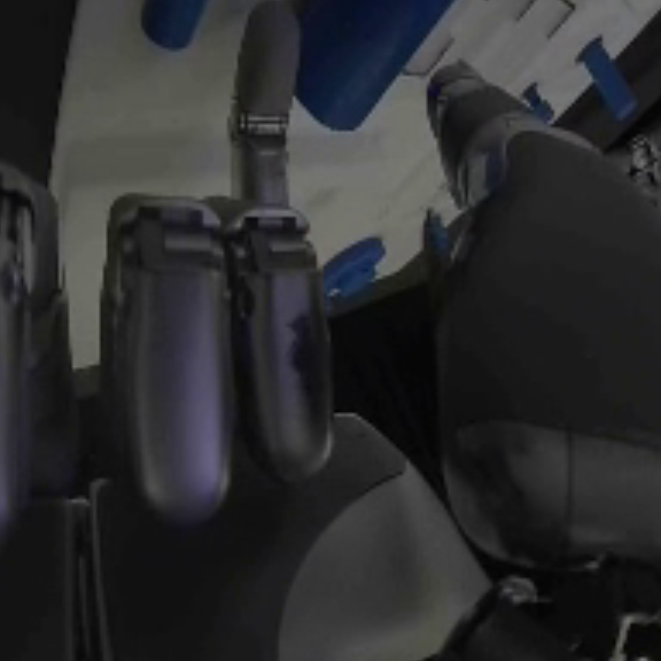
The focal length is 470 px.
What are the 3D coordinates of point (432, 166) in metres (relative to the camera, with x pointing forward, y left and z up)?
(0.284, -0.065, 0.081)

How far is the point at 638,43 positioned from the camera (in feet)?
0.993

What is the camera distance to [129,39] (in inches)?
4.01

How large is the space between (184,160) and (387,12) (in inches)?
3.43

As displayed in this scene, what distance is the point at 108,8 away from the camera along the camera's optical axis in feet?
0.300

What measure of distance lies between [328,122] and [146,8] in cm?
5.8

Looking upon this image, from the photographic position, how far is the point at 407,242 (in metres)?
0.404

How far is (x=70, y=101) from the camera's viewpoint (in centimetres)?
10.9

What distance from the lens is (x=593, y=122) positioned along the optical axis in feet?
1.394

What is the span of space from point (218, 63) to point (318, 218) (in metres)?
0.141

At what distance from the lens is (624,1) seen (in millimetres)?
221

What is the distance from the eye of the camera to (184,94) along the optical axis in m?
0.128

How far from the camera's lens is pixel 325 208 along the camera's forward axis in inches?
9.89

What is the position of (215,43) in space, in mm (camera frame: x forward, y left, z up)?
(115, 33, 63)

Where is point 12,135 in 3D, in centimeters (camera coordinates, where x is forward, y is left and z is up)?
(11.6, 9.8, 4.1)
